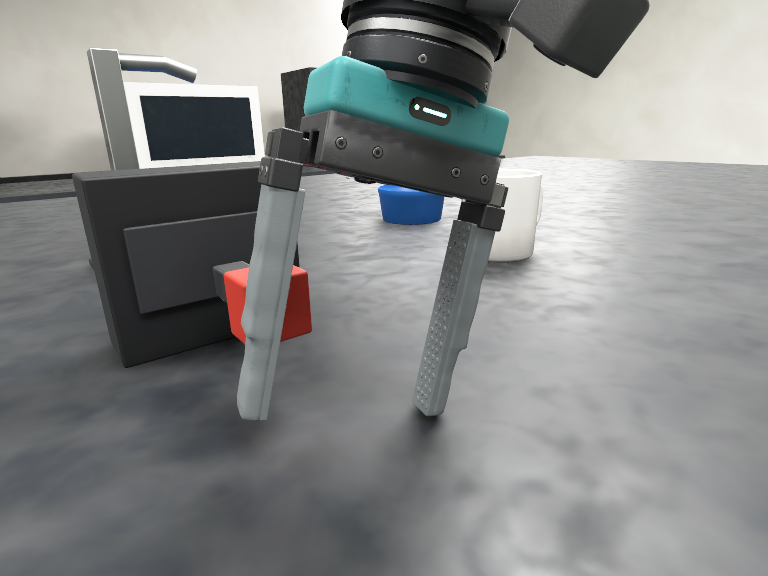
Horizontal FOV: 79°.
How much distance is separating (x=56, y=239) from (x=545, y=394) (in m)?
0.70

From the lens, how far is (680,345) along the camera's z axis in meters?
0.32

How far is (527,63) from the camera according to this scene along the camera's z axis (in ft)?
14.44

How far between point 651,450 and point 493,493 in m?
0.08

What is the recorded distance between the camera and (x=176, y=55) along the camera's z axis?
304.1 centimetres

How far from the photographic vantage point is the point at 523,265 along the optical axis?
0.50 meters

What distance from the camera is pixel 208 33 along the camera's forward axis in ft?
10.25

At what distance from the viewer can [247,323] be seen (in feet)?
0.62

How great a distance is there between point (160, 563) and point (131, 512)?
32 millimetres

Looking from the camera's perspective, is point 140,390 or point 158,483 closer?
point 158,483

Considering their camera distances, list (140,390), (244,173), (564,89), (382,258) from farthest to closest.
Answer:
(564,89), (382,258), (244,173), (140,390)

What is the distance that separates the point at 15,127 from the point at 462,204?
3.33 m

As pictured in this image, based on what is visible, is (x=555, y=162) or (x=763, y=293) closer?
(x=763, y=293)

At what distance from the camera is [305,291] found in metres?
0.25

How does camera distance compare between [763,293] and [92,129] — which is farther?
[92,129]

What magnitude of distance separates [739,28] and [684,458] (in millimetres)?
4107

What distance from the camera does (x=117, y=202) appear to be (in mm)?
273

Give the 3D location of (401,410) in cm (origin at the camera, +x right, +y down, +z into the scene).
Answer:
(0.9, 6.6, 25.0)

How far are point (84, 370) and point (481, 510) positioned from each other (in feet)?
0.85

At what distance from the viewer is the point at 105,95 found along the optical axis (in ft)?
1.50

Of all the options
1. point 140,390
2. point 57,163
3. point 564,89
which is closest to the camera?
point 140,390

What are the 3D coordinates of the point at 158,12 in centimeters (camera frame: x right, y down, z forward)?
(-141.4, -172.7, 292.3)

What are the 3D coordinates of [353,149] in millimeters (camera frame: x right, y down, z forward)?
(-11, -52, 176)
